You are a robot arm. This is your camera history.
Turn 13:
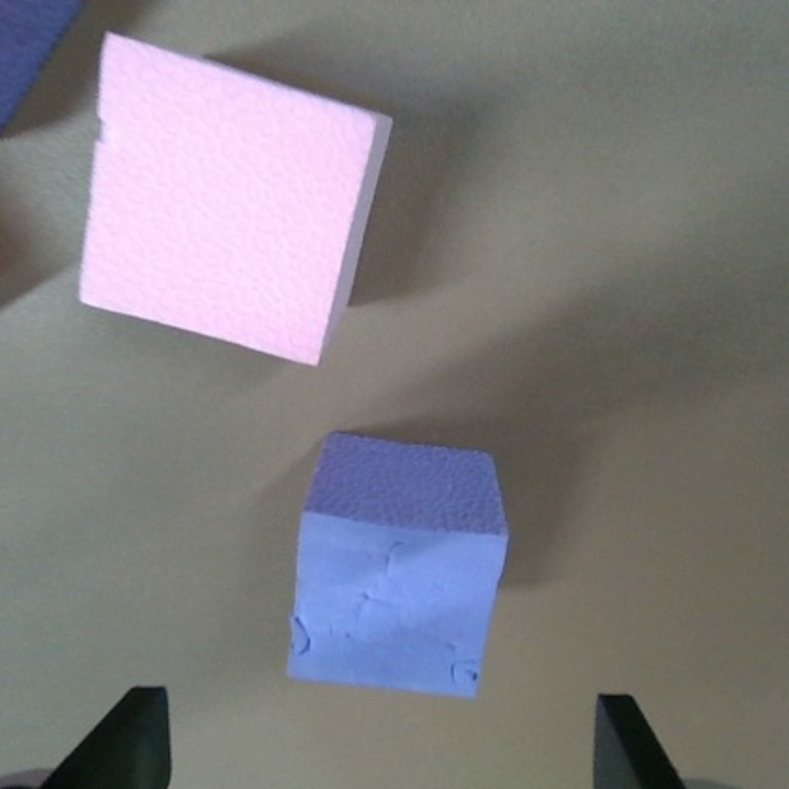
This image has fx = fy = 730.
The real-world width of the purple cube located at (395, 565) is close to 6.0 cm.
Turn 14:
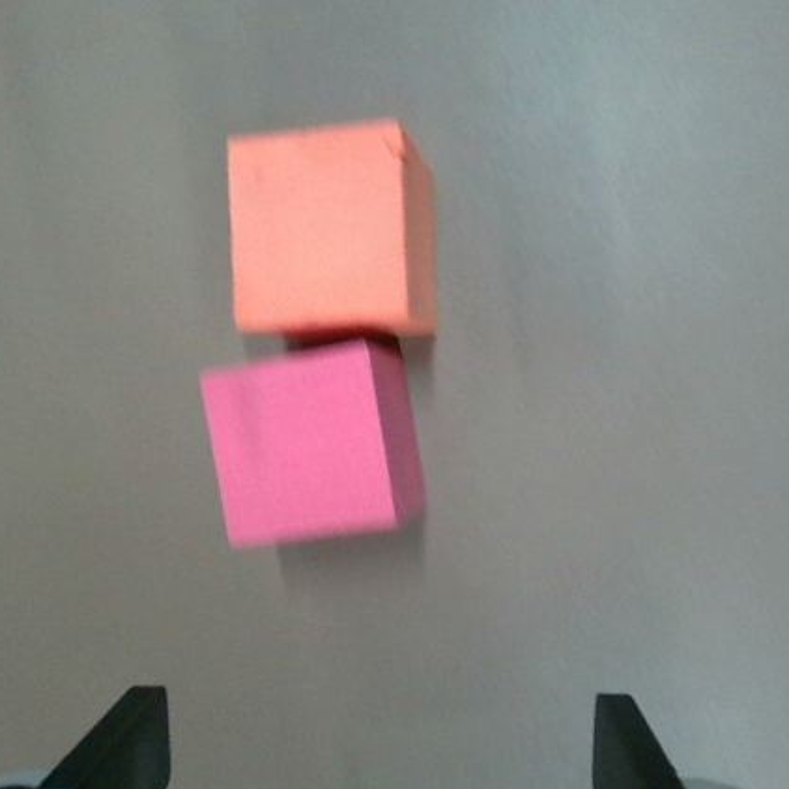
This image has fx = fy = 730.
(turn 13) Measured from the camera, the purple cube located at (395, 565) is 21.2 cm away.
